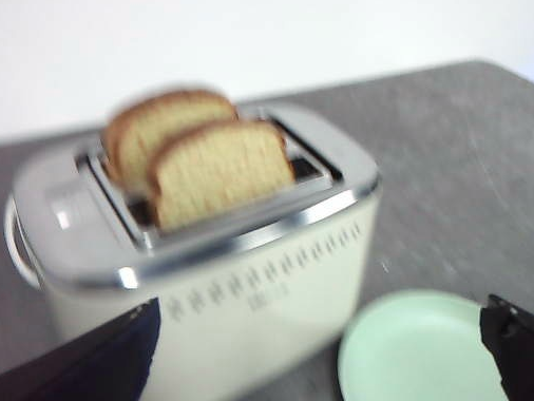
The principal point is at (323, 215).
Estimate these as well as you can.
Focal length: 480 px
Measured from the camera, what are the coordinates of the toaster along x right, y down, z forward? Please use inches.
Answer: -1.8, 1.9, 13.0
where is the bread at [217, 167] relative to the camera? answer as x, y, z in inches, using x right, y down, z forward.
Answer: -2.8, -1.3, 12.7
